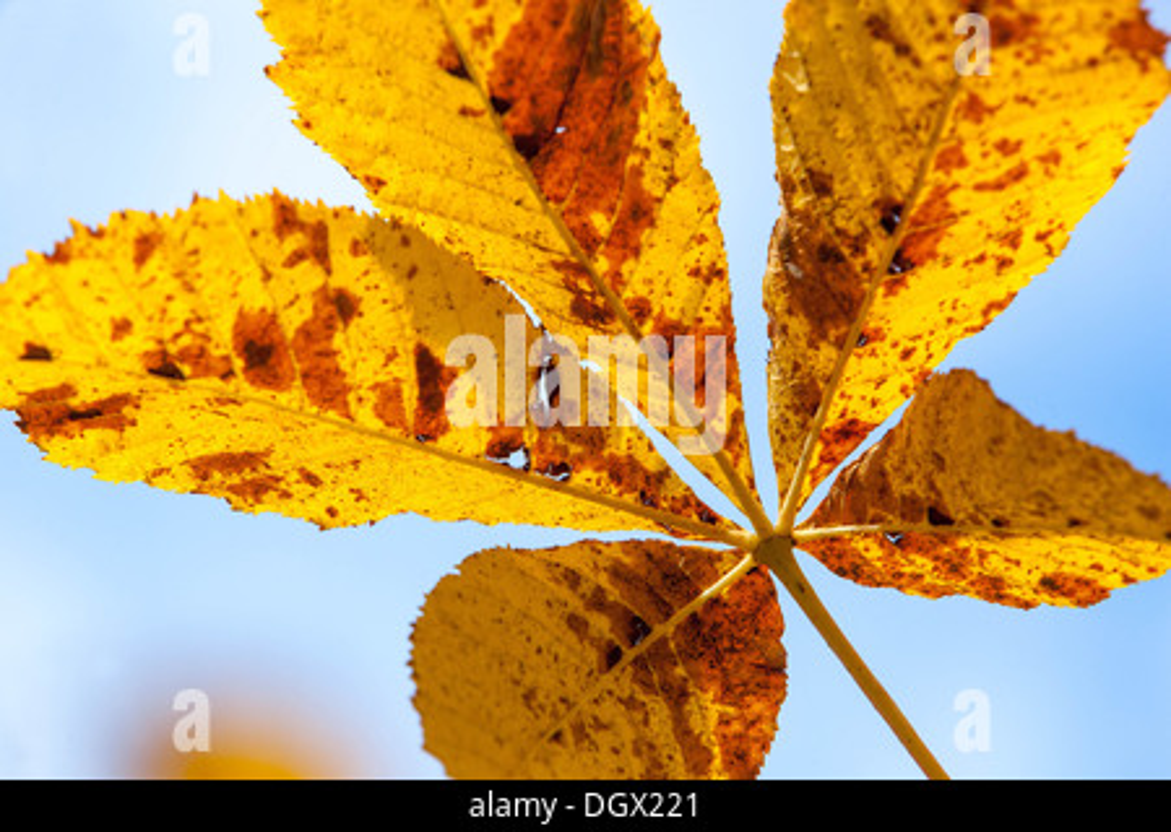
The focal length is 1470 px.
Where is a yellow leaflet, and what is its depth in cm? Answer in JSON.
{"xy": [599, 664], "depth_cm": 25.8}
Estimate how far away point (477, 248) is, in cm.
25.7
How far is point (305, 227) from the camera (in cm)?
24.1
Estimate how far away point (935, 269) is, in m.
0.25
